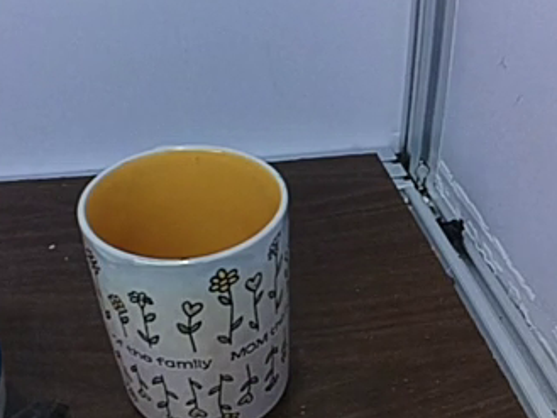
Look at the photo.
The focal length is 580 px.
1. Depth to the mug at (185,290), please.
[a] 0.434 m
[b] 0.100 m
[c] 0.209 m
[c]
2. Need depth of the point at (346,181) from the camera.
[a] 0.470 m
[b] 0.788 m
[a]
3. Compare the depth of the point at (454,168) and the point at (512,83); which is closer to the camera?
[a] the point at (454,168)
[b] the point at (512,83)
[b]
